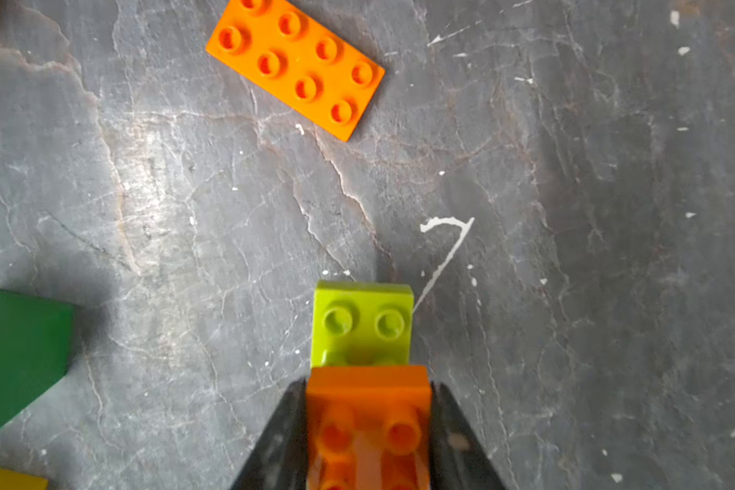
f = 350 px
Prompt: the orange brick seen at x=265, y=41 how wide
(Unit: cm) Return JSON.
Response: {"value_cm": 3.2}

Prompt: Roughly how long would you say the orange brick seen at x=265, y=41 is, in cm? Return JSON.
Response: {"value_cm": 6.3}

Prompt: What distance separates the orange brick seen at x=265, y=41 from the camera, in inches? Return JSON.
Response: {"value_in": 5.3}

